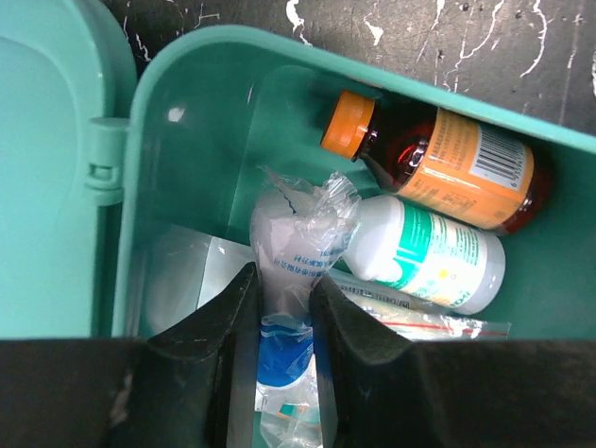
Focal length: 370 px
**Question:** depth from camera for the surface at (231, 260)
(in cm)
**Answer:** 20cm.

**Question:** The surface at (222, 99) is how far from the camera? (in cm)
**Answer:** Approximately 13cm.

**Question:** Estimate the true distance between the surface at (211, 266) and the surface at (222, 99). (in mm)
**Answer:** Straight line: 102mm.

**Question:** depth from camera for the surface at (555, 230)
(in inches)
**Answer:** Its depth is about 6in.

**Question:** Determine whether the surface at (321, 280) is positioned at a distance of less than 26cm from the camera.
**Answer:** Yes

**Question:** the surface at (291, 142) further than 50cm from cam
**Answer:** No

